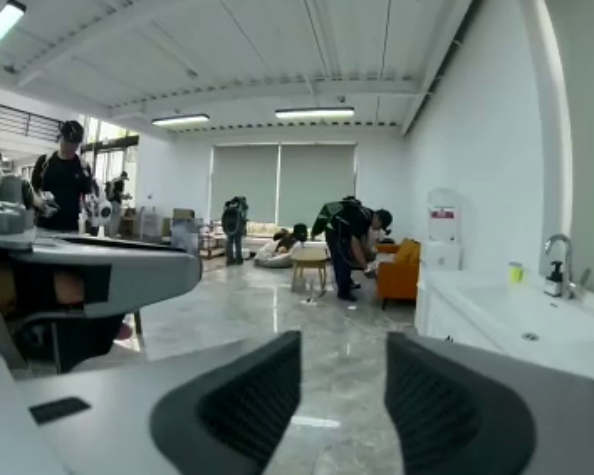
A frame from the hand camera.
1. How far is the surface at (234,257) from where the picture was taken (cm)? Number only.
501
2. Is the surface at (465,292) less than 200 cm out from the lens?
Yes.
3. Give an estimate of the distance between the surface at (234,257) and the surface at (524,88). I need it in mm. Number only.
4949
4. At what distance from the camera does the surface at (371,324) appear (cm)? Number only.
237
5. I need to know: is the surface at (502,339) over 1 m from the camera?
No.
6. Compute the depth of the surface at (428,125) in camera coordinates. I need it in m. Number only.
3.02
